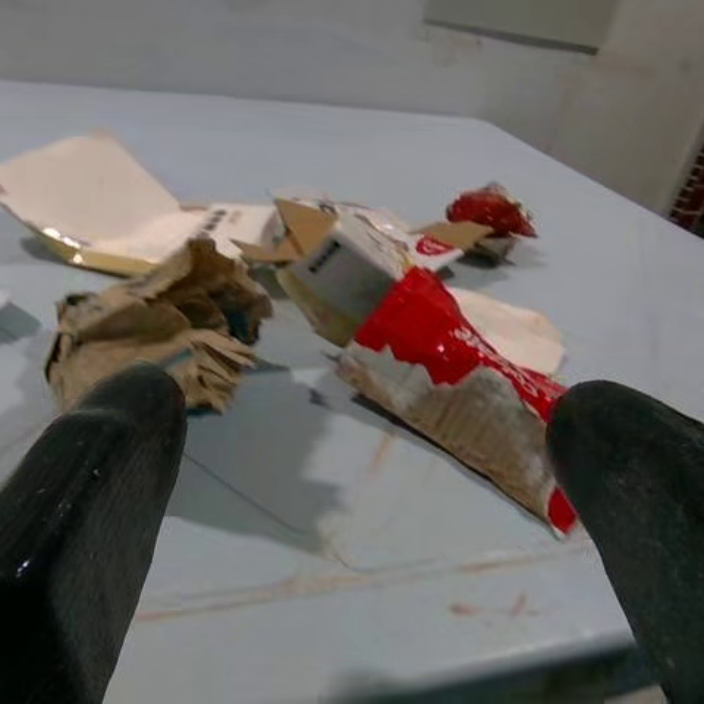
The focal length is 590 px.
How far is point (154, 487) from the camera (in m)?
0.09
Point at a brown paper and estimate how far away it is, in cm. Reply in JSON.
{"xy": [173, 316], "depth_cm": 16.6}
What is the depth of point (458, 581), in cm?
18.6
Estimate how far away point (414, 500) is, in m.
0.21
